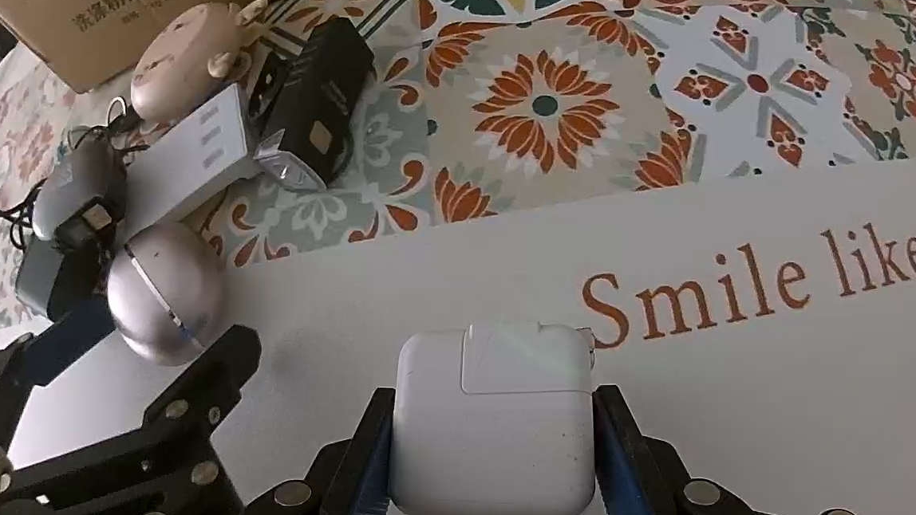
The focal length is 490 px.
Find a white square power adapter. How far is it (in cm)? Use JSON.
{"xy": [495, 426], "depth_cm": 9.6}
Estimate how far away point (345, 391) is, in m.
0.156
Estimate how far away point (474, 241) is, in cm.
16.7
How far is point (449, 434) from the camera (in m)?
0.096
